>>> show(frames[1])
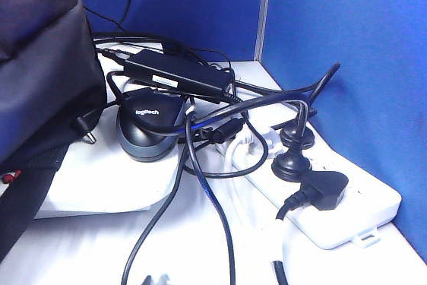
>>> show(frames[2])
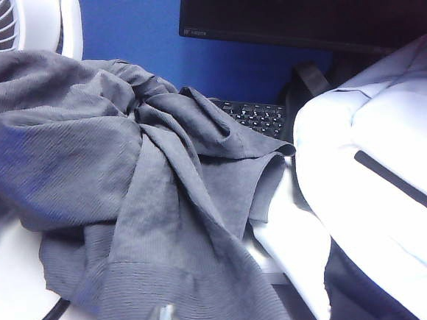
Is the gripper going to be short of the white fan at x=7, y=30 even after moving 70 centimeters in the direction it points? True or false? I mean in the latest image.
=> false
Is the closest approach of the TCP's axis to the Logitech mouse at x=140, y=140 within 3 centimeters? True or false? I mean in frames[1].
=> false
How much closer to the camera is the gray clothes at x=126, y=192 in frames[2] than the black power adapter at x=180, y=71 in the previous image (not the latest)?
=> 15.2 centimeters
